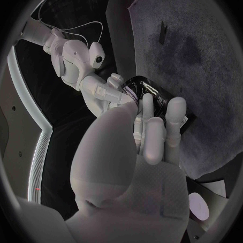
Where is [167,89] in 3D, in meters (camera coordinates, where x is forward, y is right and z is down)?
(0.132, 0.100, -0.055)

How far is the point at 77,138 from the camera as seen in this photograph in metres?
0.938

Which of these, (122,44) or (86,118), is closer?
(122,44)

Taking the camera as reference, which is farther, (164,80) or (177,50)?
(164,80)

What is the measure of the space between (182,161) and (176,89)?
0.143m

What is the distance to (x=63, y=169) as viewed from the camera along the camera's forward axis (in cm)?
69.7

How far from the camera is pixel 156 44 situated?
0.351 feet

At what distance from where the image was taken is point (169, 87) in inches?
4.89

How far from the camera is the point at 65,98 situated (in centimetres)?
94.4

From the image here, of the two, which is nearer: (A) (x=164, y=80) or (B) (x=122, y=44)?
(A) (x=164, y=80)

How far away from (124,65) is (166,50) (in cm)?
30.2

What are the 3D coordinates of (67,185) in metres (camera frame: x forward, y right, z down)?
(0.605, -0.659, 0.621)

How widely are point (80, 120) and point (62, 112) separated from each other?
37.0 centimetres

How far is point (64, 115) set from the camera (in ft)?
3.464

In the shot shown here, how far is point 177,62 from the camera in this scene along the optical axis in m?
0.083

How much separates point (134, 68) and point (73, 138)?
1.094 m

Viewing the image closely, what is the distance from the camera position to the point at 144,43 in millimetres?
139

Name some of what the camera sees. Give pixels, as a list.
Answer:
- dark packet (146,91)
